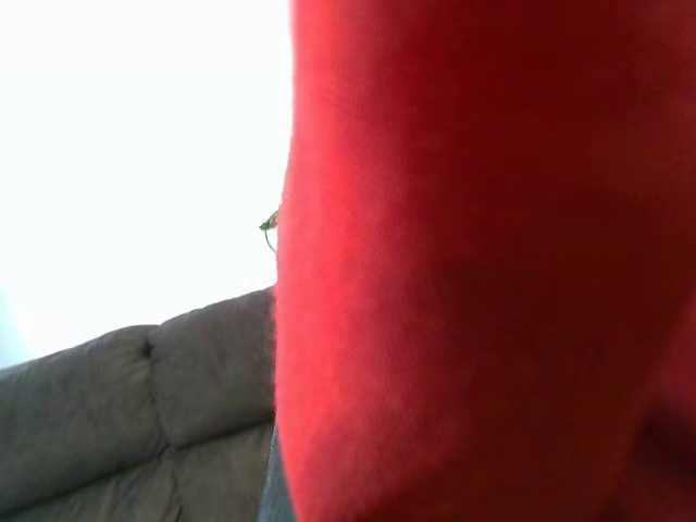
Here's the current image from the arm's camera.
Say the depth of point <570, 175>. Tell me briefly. About 6.0 cm.
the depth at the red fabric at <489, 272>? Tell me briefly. About 6.0 cm.
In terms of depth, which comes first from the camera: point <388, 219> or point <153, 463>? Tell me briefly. Point <388, 219> is the nearer one.
